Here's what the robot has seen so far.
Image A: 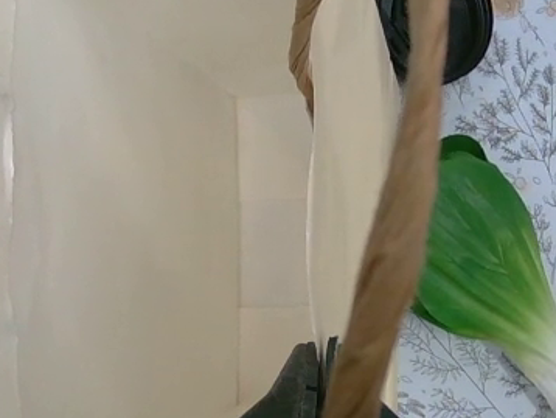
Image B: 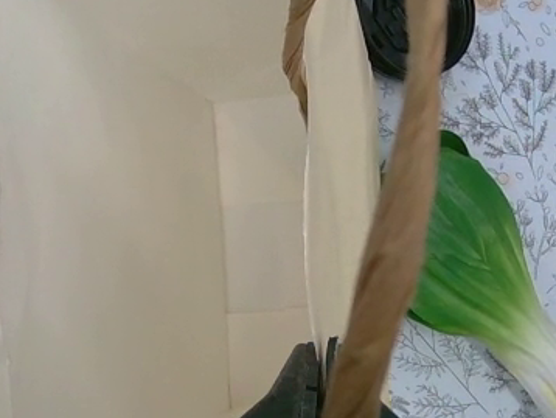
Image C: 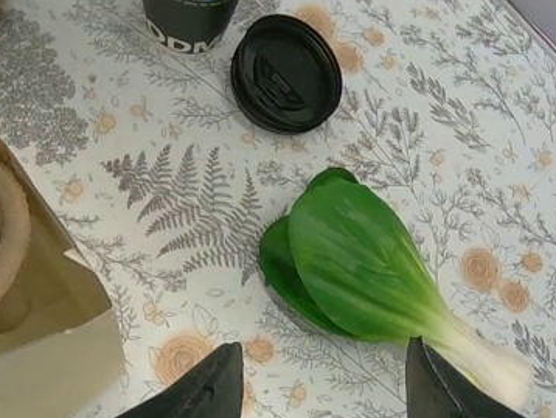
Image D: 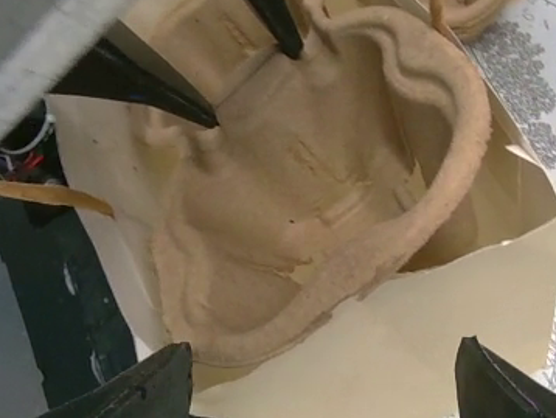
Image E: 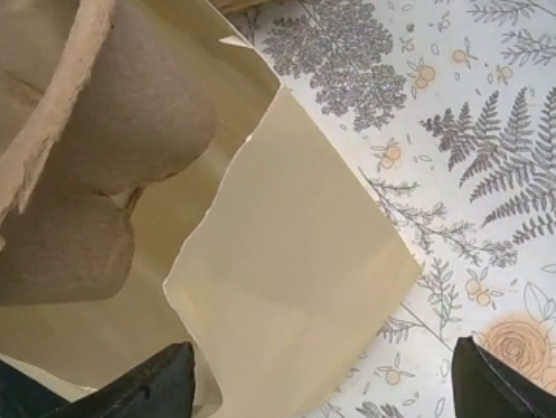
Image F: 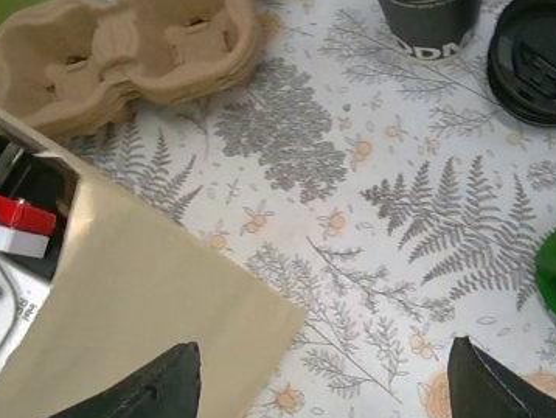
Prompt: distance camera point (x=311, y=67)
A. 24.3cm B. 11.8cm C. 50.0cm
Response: C.

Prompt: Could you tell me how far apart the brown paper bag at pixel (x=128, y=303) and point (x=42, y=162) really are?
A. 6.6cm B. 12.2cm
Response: A.

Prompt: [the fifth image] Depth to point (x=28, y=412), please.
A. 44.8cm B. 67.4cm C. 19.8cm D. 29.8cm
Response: A.

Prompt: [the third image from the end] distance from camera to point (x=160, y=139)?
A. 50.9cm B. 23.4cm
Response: B.

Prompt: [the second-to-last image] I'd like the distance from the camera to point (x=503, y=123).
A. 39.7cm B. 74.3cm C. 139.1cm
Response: A.

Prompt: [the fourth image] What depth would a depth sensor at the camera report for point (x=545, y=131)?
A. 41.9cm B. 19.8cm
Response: A.

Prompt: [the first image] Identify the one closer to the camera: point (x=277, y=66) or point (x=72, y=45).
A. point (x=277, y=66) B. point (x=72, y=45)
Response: B.

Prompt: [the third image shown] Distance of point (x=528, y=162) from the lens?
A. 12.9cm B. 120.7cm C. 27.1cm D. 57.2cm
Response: D.

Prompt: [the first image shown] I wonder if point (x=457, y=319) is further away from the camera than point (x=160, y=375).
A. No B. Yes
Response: B.

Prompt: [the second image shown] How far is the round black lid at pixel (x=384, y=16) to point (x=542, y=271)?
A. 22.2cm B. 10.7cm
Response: A.

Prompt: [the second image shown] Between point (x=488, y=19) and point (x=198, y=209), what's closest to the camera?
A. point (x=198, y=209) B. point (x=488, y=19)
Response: A.

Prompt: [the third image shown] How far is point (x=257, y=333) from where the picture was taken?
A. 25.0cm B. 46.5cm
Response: B.

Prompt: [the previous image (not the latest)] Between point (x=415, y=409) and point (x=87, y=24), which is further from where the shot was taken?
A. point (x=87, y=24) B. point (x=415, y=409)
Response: B.

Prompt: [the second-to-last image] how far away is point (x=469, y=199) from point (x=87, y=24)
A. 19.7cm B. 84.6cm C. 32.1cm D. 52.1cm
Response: C.

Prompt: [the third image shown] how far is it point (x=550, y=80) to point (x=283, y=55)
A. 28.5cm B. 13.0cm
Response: A.

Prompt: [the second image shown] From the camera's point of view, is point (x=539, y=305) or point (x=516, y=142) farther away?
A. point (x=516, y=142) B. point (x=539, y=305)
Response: A.

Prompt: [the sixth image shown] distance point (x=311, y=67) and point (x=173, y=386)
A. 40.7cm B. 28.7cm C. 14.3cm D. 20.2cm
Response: A.

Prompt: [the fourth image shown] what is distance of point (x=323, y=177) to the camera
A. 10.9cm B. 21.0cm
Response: B.

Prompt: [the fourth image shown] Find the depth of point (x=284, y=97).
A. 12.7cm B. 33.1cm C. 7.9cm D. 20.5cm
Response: D.

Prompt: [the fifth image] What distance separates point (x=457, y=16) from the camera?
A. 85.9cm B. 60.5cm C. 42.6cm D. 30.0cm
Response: C.

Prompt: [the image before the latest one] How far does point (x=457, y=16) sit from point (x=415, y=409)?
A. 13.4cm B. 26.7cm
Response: B.

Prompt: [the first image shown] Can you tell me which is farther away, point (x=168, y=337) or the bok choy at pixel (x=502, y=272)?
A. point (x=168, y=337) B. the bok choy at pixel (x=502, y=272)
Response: B.

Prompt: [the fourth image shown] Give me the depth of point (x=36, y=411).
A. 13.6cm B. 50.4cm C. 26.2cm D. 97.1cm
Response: B.

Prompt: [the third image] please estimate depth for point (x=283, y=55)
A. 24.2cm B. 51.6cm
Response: B.

